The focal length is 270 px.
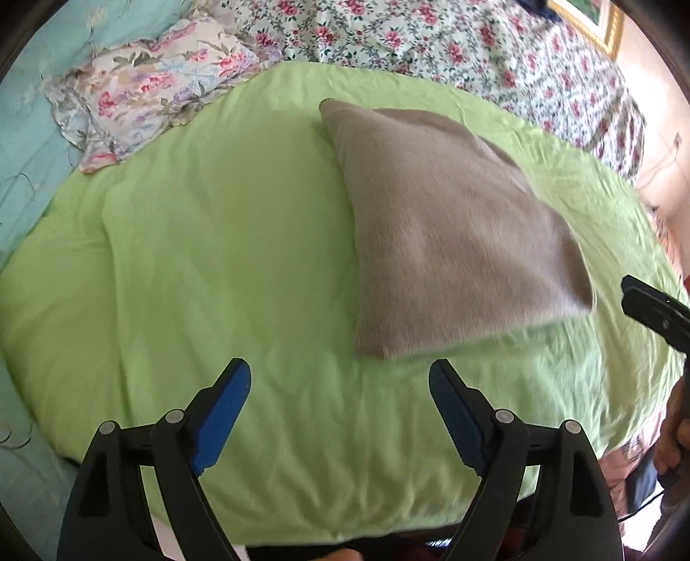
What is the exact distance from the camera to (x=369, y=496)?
0.436 ft

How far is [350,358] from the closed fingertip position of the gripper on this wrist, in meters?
0.048

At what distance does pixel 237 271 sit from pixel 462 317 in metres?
0.172

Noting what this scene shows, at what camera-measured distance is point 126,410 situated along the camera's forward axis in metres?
0.136

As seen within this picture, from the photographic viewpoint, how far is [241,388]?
0.097m

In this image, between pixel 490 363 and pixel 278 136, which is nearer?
pixel 490 363

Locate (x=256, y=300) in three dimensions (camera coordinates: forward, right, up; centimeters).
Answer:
(19.5, -6.3, -0.7)

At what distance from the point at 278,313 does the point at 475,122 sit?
498 mm

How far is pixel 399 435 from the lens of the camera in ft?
0.502

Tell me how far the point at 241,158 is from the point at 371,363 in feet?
0.913

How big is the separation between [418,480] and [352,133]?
0.301m

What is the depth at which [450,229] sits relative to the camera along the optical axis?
0.561 feet

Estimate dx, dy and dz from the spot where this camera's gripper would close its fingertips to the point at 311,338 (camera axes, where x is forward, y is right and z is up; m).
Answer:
(0.052, -0.019, 0.002)

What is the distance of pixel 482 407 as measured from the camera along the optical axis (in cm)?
7.4

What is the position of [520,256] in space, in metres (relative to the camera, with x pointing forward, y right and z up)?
(0.174, 0.142, 0.027)

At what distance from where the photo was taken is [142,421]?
0.136 m

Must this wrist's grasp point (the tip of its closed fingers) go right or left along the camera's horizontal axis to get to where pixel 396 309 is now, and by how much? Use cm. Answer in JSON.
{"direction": "right", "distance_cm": 3.4}

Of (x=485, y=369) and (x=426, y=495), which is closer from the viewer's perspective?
(x=426, y=495)

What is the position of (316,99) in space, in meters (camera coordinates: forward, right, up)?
(0.367, -0.040, 0.323)

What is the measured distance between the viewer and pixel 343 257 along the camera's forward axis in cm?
22.0

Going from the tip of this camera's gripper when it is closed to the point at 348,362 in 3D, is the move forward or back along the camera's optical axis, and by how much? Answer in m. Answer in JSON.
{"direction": "forward", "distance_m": 0.045}

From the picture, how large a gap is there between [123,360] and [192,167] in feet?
0.794

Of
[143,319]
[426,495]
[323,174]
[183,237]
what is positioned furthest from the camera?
[323,174]

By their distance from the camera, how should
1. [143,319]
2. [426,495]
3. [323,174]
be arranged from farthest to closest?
[323,174] → [143,319] → [426,495]

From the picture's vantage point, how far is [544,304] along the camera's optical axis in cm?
16.3

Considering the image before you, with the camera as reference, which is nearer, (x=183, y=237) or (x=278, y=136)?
(x=183, y=237)

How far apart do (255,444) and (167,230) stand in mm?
210
